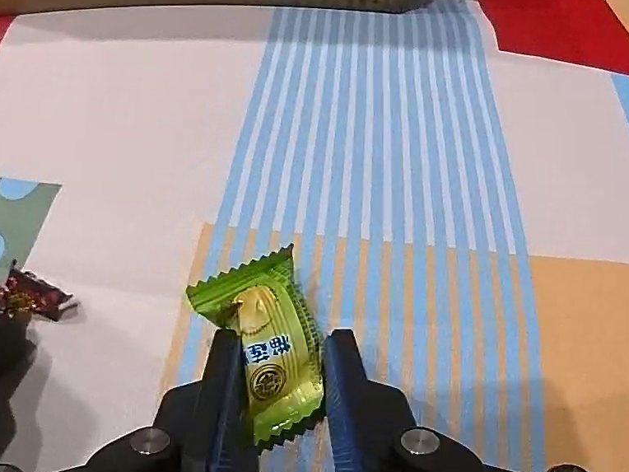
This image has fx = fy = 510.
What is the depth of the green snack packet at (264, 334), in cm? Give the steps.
Actual size ≈ 4.1 cm
Endpoints: (237, 267), (300, 421)
Apparent size = √((300 − 237)² + (421 − 267)²) = 166 px
Distance from the camera = focal length × actual size / apparent size = 510 × 4.1 / 166 = 12.6 cm
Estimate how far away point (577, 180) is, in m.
0.166
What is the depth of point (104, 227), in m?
0.157
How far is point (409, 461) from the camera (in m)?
0.074
